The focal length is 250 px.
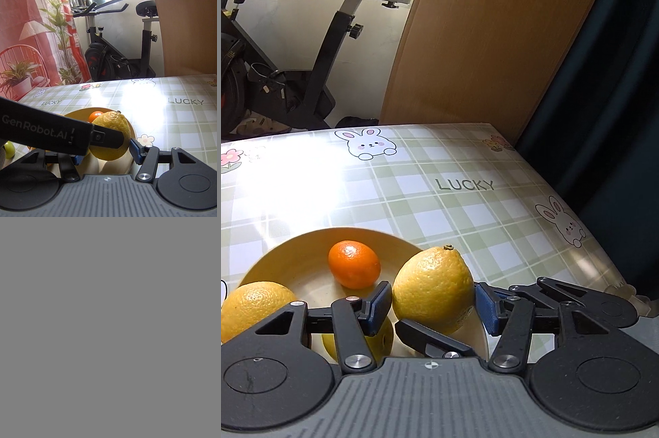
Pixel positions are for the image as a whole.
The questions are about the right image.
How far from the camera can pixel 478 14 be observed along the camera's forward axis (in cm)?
33.2

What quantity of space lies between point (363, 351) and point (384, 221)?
0.619 feet

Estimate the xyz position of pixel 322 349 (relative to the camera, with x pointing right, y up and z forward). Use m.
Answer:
(-0.081, -0.090, 0.144)

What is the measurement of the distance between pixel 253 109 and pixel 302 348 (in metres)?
1.094

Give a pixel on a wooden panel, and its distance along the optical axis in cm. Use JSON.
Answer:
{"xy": [471, 67], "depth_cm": 41.7}

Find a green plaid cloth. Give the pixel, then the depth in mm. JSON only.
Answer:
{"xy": [471, 209], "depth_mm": 299}

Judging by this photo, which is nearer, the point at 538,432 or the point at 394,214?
the point at 538,432

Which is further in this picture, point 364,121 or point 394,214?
point 364,121

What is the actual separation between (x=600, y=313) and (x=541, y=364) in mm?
114

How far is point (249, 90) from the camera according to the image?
0.658 metres

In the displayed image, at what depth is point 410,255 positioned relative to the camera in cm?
20.3

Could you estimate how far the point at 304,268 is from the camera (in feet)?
0.572

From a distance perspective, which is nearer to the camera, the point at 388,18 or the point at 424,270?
the point at 424,270

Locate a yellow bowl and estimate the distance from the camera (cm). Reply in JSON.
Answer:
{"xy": [279, 250], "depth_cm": 16.1}

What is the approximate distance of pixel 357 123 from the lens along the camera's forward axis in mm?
1030

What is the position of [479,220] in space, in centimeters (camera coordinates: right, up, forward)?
(4.5, -0.1, 29.1)

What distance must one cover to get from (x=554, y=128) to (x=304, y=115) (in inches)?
32.05

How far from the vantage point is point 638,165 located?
0.303 meters

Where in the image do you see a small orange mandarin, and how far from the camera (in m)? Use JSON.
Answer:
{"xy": [354, 264], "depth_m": 0.167}

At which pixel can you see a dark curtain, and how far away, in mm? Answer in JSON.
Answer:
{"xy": [640, 135], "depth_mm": 293}

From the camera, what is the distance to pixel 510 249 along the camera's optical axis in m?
0.276

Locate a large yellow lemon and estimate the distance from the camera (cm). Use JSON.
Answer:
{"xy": [434, 286], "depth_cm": 13.2}

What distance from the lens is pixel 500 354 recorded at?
0.206ft
